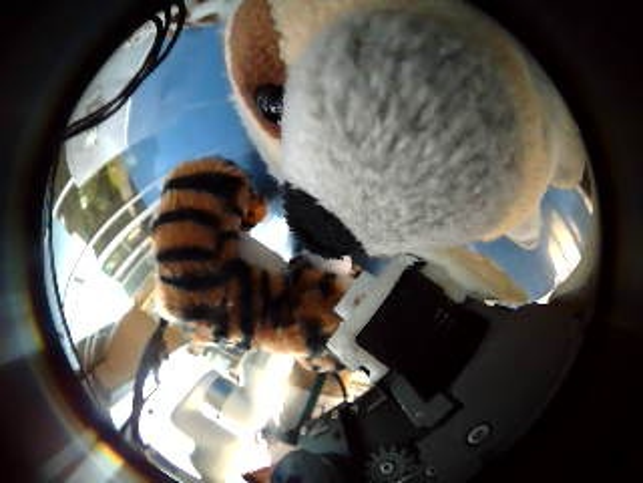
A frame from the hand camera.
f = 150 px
> Looking at this photo, what's the depth of the spot at column 232, row 123, in centimetres?
7 cm
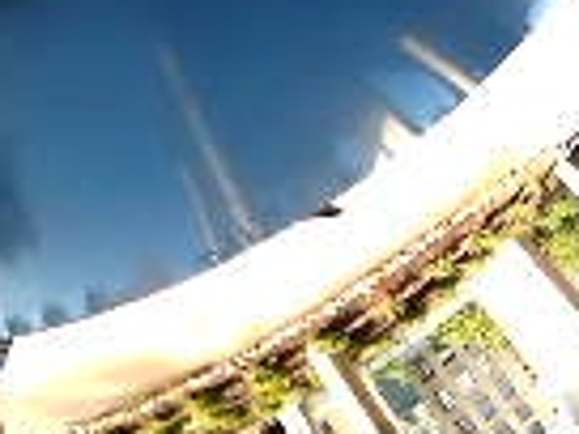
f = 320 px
> Looking at this photo, what's the depth of the spot at column 10, row 57, in centimetres?
6 cm
